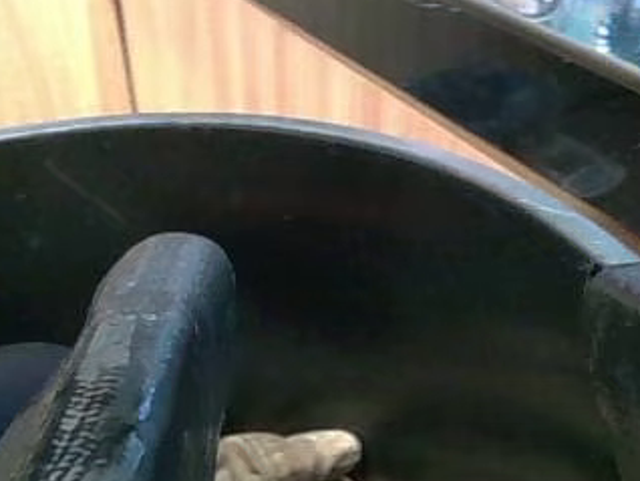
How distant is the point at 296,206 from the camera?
0.278m

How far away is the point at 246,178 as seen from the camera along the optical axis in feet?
0.907

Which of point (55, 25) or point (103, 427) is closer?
point (103, 427)

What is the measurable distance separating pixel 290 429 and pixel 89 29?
1053 millimetres

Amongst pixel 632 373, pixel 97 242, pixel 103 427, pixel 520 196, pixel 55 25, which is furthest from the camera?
pixel 55 25

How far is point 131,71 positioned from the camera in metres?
1.256

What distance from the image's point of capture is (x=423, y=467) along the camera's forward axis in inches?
11.35

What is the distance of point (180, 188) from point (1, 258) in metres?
0.065

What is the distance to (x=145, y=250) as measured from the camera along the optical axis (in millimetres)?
94

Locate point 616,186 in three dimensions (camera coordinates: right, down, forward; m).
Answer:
(0.174, -0.032, 0.476)

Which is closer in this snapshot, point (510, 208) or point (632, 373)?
point (632, 373)

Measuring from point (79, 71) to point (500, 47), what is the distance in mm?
894

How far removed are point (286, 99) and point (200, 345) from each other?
77.9 cm

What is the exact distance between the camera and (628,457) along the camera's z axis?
0.303 feet

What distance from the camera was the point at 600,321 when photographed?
0.096 metres

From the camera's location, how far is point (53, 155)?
269mm

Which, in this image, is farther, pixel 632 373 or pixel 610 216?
pixel 610 216

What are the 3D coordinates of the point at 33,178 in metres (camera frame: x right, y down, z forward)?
(-0.095, -0.021, 0.271)

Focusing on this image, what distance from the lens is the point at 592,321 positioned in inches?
3.94

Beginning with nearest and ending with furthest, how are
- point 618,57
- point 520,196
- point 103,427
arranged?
point 103,427, point 520,196, point 618,57

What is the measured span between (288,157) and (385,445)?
110mm

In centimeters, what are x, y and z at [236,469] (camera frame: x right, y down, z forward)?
(-2.9, 8.0, 29.1)

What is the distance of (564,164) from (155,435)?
480 millimetres
